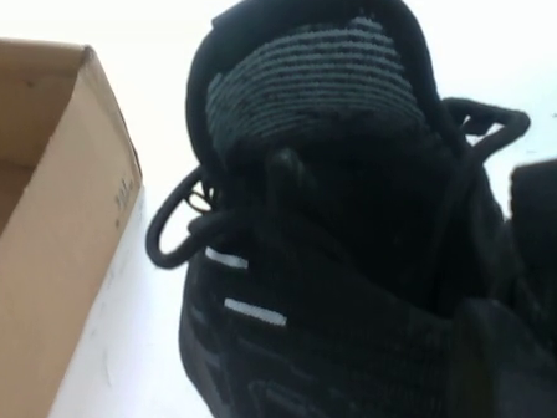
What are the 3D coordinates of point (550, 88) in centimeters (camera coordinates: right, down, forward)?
(18.6, -8.3, 53.1)

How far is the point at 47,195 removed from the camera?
39.0cm

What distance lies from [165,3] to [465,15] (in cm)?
24.3

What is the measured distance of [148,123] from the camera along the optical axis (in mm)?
555

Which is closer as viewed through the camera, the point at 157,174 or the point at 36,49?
the point at 36,49

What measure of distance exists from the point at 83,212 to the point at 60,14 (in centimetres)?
27.5

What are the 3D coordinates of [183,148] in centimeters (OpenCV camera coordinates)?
(-6.8, -4.3, 53.8)

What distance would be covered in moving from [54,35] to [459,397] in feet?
1.896

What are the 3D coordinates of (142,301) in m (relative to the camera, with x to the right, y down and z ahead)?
(-0.085, 0.058, 0.470)

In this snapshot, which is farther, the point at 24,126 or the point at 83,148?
the point at 24,126

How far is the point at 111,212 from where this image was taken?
475 millimetres

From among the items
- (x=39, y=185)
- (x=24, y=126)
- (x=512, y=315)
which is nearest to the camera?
(x=512, y=315)

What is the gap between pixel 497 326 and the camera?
0.100 m

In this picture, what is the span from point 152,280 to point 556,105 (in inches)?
11.61

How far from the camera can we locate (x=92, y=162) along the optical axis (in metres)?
0.437

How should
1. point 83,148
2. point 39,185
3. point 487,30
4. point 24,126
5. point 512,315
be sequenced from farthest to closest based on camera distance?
1. point 487,30
2. point 24,126
3. point 83,148
4. point 39,185
5. point 512,315

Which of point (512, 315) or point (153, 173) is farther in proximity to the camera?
point (153, 173)

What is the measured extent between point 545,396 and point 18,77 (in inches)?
17.06

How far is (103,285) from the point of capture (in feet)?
1.572

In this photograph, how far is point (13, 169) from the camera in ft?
1.777

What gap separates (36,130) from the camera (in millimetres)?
501

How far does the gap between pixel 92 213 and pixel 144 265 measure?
56 millimetres

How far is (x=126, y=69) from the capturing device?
1.941 feet
